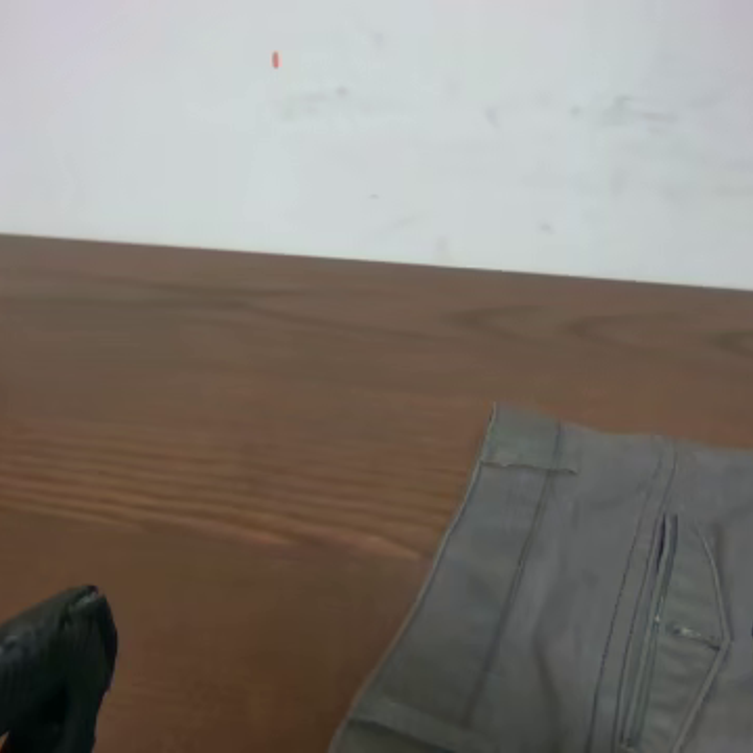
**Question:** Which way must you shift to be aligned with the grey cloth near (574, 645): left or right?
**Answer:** Right

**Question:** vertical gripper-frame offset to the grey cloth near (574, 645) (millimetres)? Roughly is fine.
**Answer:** Down: 156 millimetres

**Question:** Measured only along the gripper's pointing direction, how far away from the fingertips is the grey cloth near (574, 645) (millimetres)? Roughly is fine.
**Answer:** 138 millimetres

